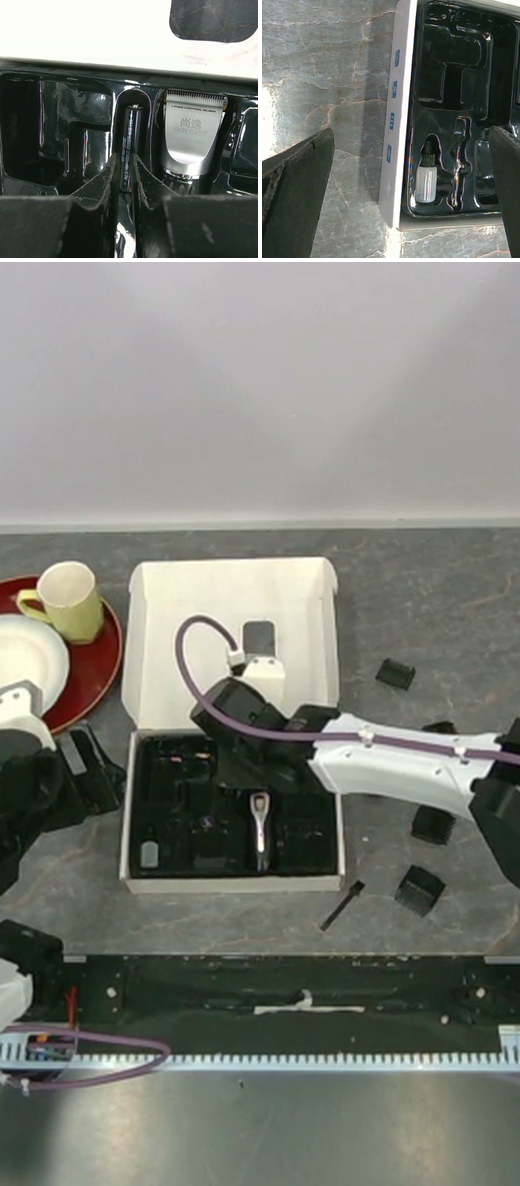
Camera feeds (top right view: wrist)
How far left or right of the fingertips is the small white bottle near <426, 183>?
right by 1.3 centimeters
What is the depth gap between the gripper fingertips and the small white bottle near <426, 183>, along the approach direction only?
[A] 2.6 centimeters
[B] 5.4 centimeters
A
